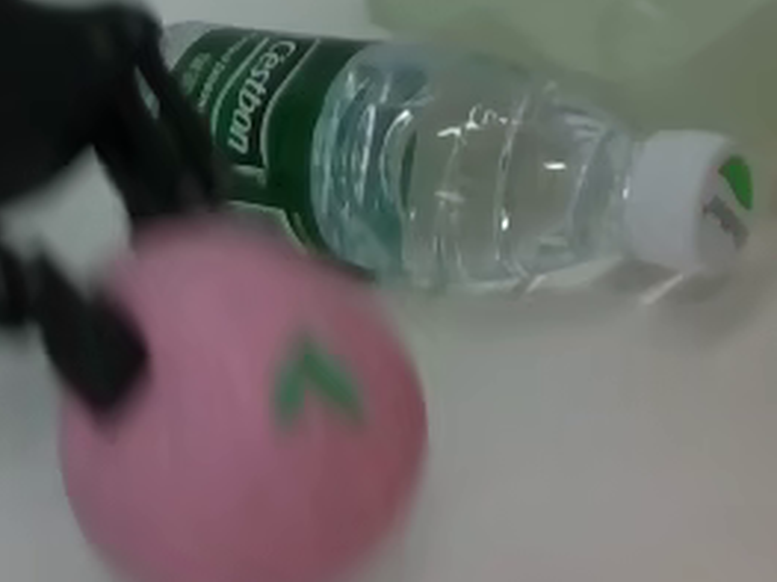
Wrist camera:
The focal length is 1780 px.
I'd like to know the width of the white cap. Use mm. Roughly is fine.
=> Approximately 29 millimeters.
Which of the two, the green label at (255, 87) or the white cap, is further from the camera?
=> The green label.
